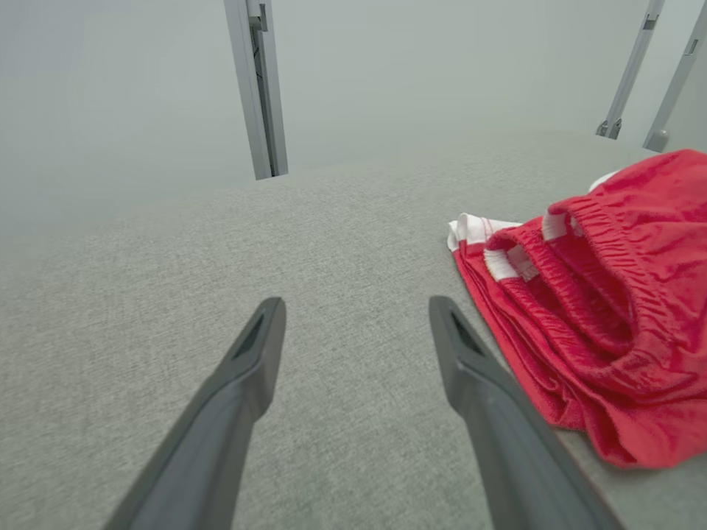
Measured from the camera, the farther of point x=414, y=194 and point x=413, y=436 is point x=414, y=194.
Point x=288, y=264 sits 22.8 centimeters from the camera.
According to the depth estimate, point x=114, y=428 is 14.2 centimeters from the camera.
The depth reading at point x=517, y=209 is 28.6 centimeters.
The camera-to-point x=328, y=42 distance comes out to 59.9 centimeters.
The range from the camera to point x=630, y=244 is 16.2 centimeters.
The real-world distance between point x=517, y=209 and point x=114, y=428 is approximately 29.1 centimeters.
